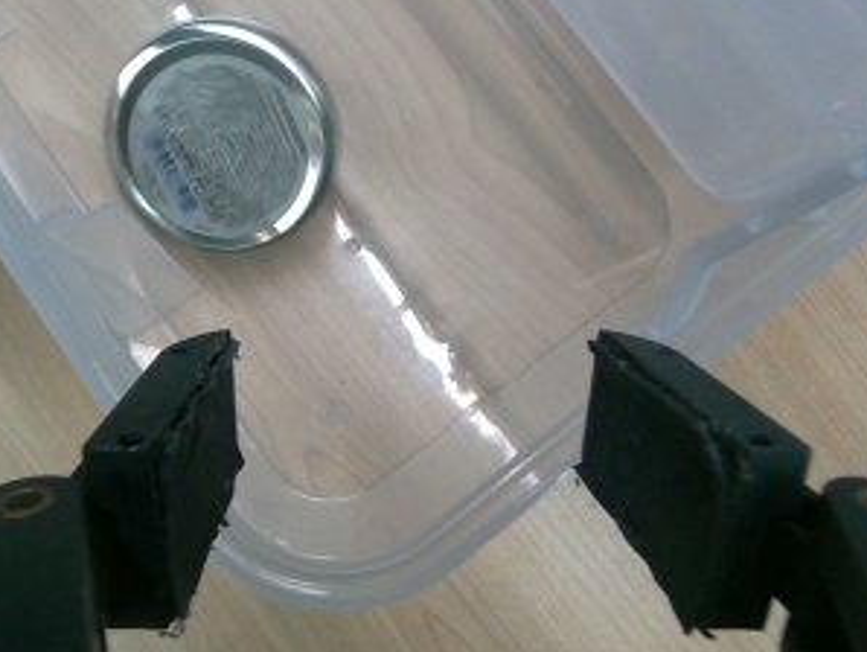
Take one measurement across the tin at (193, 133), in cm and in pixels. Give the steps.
Real size ~ 7.9 cm
Edge pixels: (114, 133), (333, 133)
Size in pixels = 333 - 114 = 219 px
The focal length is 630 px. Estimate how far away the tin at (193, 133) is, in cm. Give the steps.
Distance = focal length * real size / size in pixels = 630 * 7.9 / 219 = 22.7 cm
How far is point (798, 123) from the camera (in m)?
0.24
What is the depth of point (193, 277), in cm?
22.4
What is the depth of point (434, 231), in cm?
23.0
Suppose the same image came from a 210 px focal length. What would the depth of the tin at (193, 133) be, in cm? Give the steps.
Distance = focal length * real size / size in pixels = 210 * 7.9 / 219 = 7.6 cm
